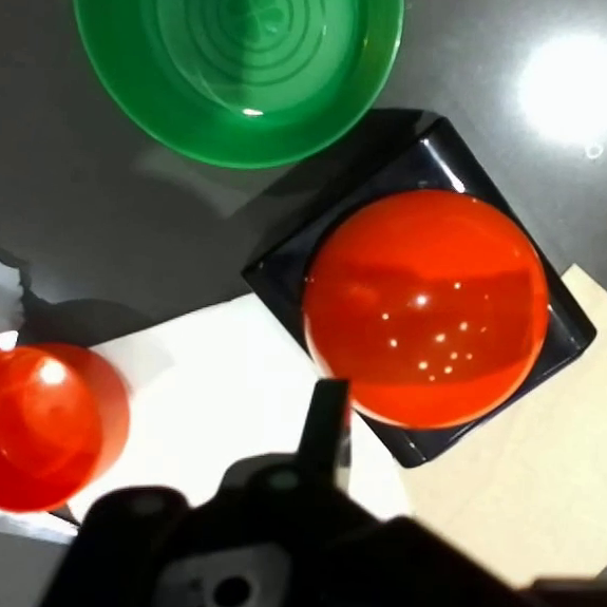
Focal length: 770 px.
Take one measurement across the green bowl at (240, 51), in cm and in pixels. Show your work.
Actual size: about 11.3 cm
Edges: (89, 59), (394, 59)
Size in pixels = 394 - 89 = 305 px
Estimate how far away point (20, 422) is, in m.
0.367
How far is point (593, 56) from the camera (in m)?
0.342
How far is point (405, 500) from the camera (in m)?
0.407
